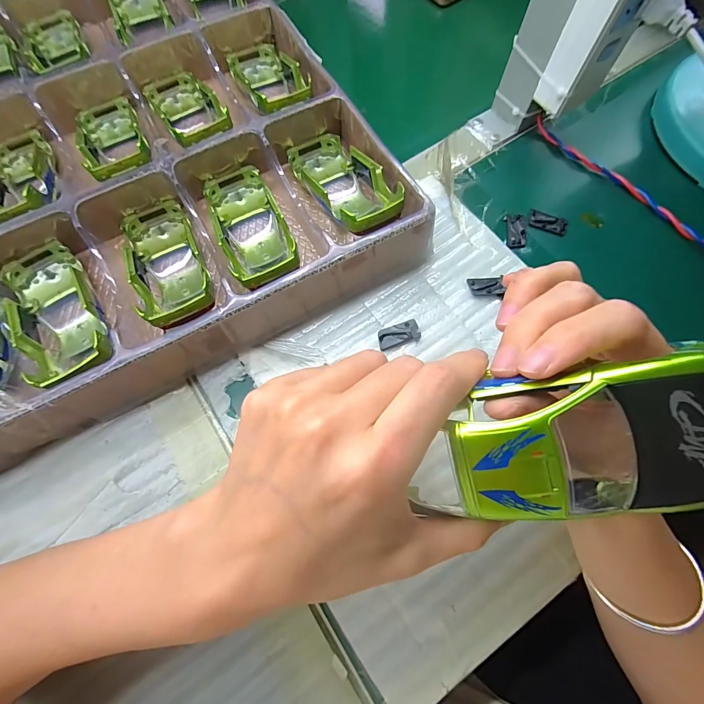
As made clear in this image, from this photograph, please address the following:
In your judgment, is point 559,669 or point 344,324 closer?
point 344,324

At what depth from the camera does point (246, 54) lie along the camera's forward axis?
1.226ft

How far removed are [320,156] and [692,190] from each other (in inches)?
13.98

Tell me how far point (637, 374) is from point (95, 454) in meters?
0.318

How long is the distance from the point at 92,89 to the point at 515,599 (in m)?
0.559

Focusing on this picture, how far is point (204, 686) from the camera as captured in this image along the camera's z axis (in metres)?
0.209

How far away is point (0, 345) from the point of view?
259 millimetres

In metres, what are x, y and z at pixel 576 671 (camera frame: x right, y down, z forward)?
(0.217, 0.308, 0.336)

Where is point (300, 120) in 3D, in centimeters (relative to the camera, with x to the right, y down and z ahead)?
(-4.5, -20.3, 30.6)

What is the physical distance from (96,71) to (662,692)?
65.0cm

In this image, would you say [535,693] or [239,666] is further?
[535,693]

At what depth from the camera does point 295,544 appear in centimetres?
10.9

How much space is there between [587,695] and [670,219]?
0.442 m

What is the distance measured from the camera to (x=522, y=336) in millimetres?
125

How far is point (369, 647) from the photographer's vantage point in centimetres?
21.7

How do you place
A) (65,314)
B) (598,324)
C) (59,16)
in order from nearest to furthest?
(598,324), (65,314), (59,16)

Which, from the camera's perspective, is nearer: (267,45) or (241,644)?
(241,644)

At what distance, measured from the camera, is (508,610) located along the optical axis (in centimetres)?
22.0

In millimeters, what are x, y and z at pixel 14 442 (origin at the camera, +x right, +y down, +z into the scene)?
(-229, 61, 236)

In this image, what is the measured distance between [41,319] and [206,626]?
27.7 cm

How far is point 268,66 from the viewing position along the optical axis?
14.87 inches

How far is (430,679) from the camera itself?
0.691 ft

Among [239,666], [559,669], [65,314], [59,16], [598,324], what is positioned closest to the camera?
[598,324]
